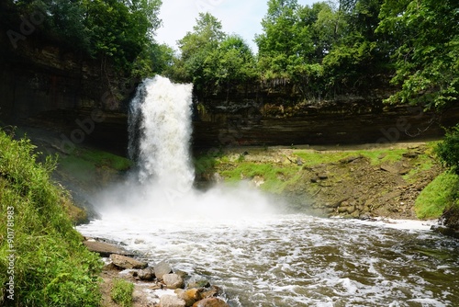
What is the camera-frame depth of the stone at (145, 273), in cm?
564.8
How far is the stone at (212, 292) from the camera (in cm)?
516.4
